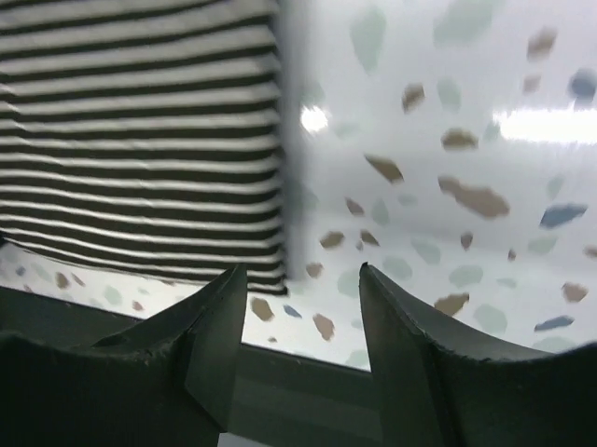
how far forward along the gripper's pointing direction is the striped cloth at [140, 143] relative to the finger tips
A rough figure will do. 8 cm
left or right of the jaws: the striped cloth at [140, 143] left
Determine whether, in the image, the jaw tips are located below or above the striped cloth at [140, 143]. below
